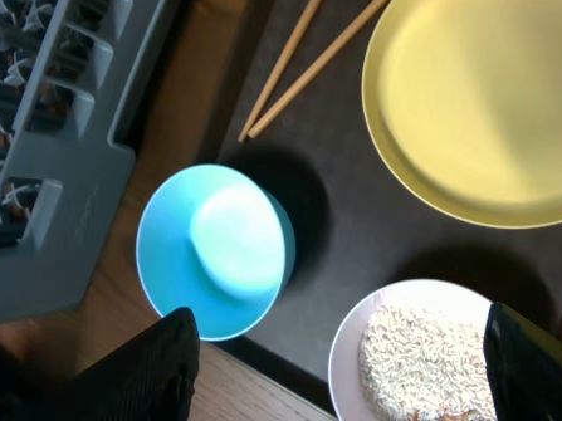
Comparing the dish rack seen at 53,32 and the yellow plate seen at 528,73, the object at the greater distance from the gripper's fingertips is the dish rack.
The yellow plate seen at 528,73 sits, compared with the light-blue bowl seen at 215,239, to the right in the photo.
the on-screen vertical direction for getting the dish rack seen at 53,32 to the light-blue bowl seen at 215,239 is down
